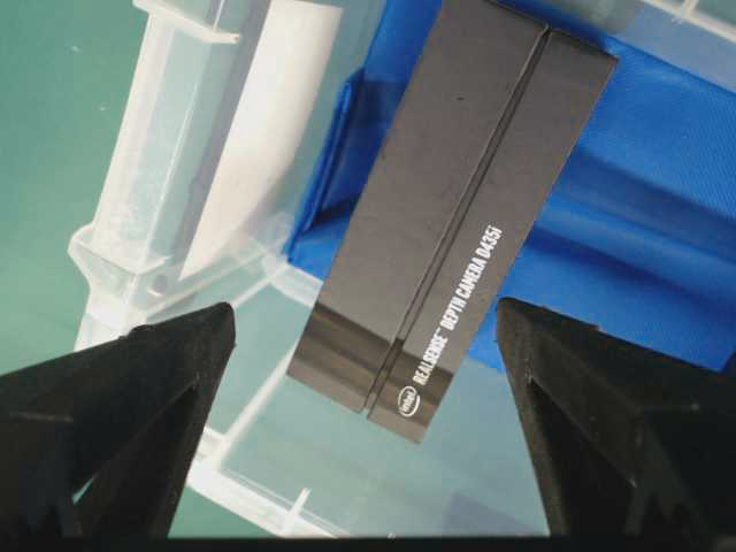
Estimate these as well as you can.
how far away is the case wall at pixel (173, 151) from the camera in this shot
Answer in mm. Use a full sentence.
The estimated depth of the case wall at pixel (173, 151) from the camera is 197 mm.
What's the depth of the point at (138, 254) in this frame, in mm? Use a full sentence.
The camera sees the point at (138, 254) at a depth of 212 mm.
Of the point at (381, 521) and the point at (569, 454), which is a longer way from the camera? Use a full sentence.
Between the point at (381, 521) and the point at (569, 454), the object deeper in the scene is the point at (381, 521).
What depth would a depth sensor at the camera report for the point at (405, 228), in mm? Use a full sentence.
The distance between the lens and the point at (405, 228) is 235 mm.
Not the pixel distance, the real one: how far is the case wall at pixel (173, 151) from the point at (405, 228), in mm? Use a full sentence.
The case wall at pixel (173, 151) and the point at (405, 228) sit about 76 mm from each other.
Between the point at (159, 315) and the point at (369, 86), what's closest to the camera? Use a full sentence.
Of the point at (159, 315) and the point at (369, 86), nearest the camera position is the point at (159, 315).
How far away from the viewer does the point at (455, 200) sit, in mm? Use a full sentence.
From the look of it, the point at (455, 200) is 229 mm from the camera.
